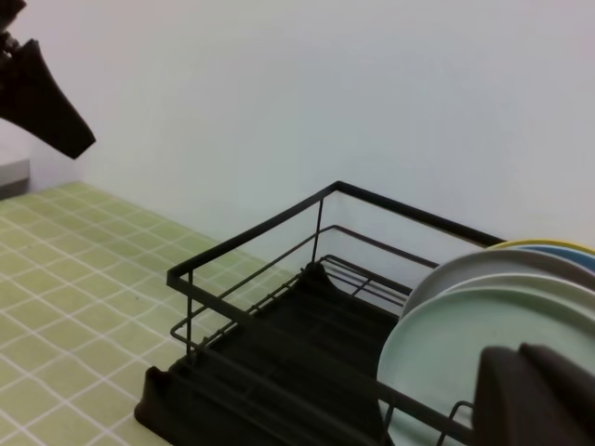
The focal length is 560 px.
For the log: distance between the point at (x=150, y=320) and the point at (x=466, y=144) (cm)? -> around 34.6 cm
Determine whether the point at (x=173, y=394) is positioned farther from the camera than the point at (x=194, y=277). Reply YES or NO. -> NO
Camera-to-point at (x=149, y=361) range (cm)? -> around 50.5 cm
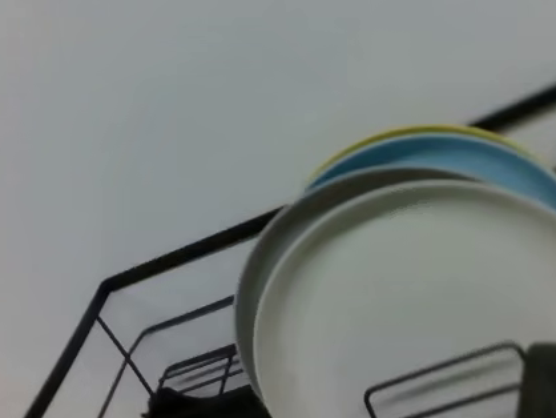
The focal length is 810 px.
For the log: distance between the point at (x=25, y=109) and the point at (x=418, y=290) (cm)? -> around 30.0 cm
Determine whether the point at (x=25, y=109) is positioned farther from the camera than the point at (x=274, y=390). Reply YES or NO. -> YES
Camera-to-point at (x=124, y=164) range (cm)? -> around 56.1 cm
